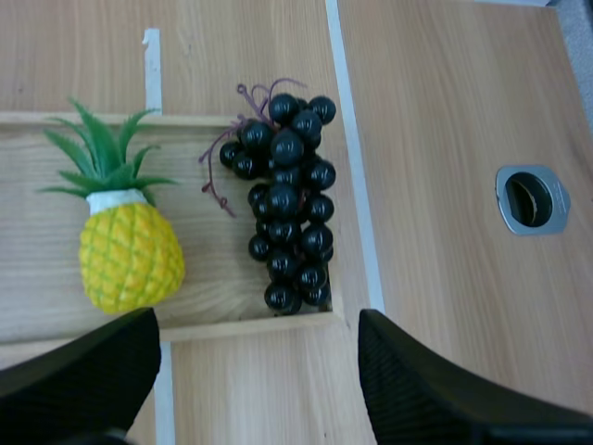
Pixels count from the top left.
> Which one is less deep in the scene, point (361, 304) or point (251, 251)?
Should be point (251, 251).
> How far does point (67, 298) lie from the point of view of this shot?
About 0.237 meters.
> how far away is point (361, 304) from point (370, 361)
Roughly 0.188 meters in a straight line.
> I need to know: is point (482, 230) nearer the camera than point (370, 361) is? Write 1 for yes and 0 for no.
0
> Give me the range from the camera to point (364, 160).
Somewhere near 0.313 meters.
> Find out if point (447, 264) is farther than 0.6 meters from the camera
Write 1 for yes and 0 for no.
0
